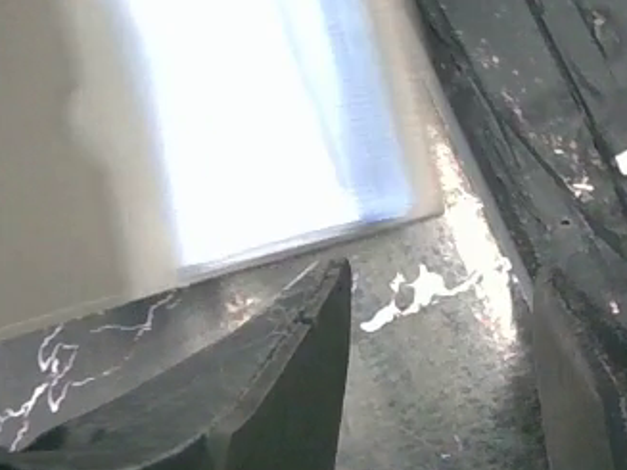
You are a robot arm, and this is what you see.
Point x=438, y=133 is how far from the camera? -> approximately 9 in
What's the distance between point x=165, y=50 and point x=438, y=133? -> approximately 3 in
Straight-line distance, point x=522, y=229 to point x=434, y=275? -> approximately 1 in
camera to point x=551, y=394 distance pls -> approximately 5 in
